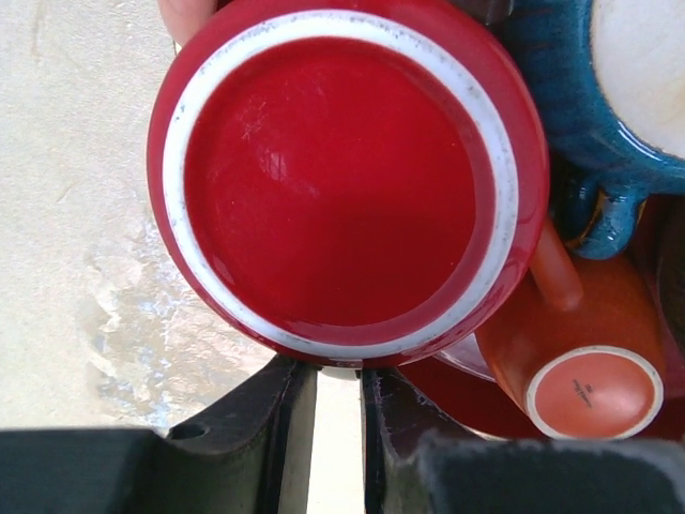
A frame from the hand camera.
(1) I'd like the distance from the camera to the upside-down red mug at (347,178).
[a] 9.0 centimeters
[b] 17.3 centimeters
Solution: a
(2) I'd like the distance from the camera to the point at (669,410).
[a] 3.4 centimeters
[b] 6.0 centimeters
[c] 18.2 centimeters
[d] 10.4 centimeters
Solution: c
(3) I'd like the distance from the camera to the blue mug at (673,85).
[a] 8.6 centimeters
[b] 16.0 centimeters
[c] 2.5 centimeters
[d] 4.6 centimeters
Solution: a
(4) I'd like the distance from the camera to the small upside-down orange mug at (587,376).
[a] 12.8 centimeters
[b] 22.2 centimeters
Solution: a
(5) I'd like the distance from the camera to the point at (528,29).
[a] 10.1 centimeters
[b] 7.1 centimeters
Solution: a
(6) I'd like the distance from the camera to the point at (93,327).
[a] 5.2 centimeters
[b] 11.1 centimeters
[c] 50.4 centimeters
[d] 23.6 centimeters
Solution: d
